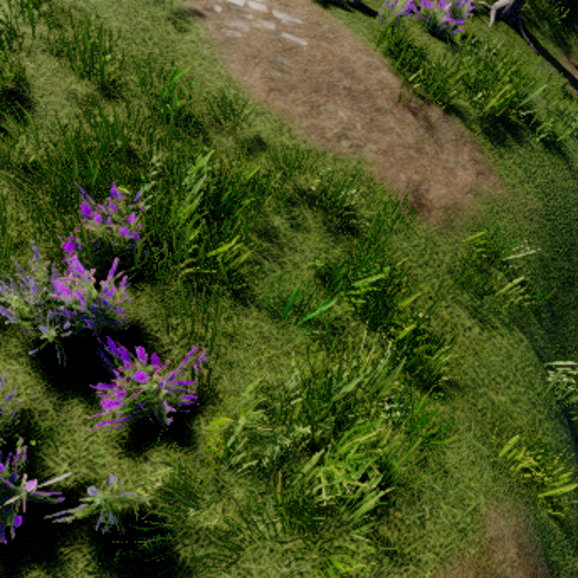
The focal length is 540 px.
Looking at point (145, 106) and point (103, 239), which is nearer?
point (103, 239)

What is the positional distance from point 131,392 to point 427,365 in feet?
7.54

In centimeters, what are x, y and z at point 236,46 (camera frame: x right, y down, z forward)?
(-57, -277, 643)

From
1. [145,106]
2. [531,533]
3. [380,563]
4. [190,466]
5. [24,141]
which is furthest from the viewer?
[145,106]

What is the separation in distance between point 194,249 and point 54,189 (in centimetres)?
113

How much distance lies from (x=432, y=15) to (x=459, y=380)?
22.1 ft

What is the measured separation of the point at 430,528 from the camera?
11.3 ft

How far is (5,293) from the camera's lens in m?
3.57

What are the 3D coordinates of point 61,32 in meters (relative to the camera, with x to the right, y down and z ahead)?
(-2.22, -2.53, 5.77)

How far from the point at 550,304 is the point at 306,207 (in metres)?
3.46

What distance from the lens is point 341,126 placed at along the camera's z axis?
6.09m

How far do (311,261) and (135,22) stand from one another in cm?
346

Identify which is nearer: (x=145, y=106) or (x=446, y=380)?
(x=446, y=380)

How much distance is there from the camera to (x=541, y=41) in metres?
10.7

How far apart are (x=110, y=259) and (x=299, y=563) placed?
2501 millimetres

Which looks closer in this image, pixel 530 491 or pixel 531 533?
pixel 531 533

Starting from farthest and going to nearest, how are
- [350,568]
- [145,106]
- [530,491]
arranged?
[145,106] > [530,491] > [350,568]

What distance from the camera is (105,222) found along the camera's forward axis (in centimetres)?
436

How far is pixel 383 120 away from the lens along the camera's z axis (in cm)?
653

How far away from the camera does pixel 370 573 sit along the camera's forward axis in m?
3.20

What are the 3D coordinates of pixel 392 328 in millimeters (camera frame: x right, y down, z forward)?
(941, 363, 4730)

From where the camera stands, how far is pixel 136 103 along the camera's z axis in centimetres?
550

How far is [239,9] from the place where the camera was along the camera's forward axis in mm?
7138
